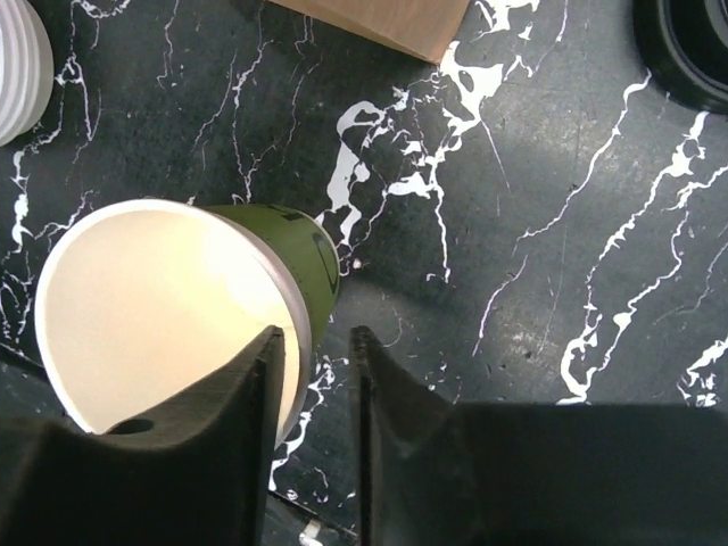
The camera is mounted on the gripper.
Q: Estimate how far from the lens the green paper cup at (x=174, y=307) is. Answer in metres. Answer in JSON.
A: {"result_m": 0.18}
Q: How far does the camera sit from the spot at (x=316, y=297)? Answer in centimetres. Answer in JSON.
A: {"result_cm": 18}
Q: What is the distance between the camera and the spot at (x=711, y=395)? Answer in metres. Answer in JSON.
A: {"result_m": 0.23}
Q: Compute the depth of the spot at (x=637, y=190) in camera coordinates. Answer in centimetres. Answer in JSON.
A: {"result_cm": 21}
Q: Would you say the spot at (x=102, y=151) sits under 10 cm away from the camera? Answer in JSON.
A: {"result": false}
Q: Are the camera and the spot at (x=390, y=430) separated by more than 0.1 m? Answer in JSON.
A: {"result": false}
